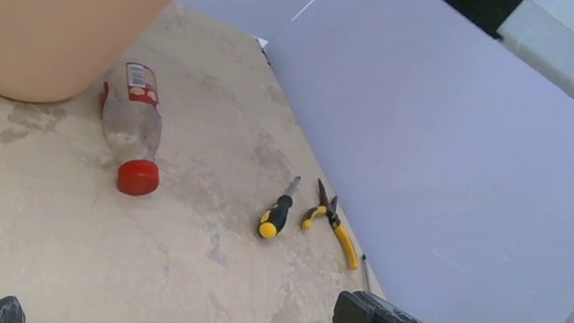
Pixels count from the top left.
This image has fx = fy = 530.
Q1. Shifting the gripper to the camera's right: is that moving closer to the red cap near 137,173?
A1. no

Q2. To slide the bottle near 130,116 to the horizontal centre of the photo, which way should it move, right or left?
A2. right

Q3. Would a line sliding down from the top of the photo reach the red cap near 137,173 before the bottle near 130,116?
A3. no

